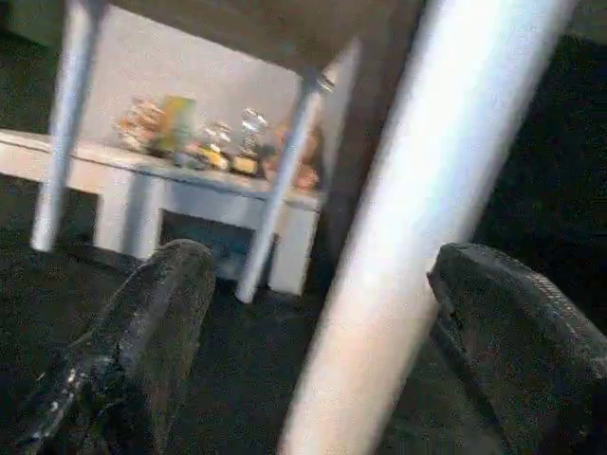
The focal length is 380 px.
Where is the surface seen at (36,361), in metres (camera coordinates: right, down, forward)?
(-0.222, 0.109, 0.306)

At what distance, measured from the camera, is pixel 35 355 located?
314mm

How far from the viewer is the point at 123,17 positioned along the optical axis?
90.5 cm

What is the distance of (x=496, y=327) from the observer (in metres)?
0.089

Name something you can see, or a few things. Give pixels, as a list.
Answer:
- white shelf (189, 189)

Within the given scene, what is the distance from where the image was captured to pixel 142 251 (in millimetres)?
658

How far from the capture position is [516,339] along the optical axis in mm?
82

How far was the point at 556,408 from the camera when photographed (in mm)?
71

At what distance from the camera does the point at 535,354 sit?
7.7 cm

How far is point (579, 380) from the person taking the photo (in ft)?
0.217
